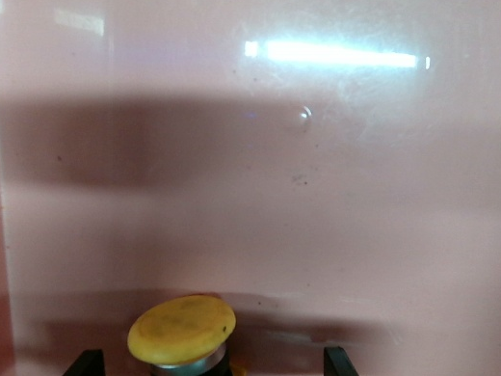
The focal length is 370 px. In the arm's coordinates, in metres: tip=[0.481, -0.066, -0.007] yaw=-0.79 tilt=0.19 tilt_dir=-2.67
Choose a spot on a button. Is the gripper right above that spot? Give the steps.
Button: pixel (185, 363)
Spot straight below the gripper: (214, 355)
Error right in the picture ≈ -0.005 m
Error up in the picture ≈ 0.023 m, ignoring height (the point only appears below the landing spot because of the viewpoint)
Picture right, in the arm's axes = (cos(yaw), sin(yaw)) = (cos(-0.79), sin(-0.79)) = (0.704, -0.710)
Picture up, in the arm's axes = (-sin(yaw), cos(yaw)) = (0.710, 0.704)
Move = error right · picture right + error up · picture up = -0.005 · (0.704, -0.710) + 0.023 · (0.710, 0.704) = (0.013, 0.020) m
Target = tip + move = (0.481, -0.066) + (0.013, 0.020) = (0.494, -0.046) m
Distance to move = √(0.013² + 0.020²) = 0.024 m
Lined up (within 0.02 m)? 0.024 ≥ 0.02, so no
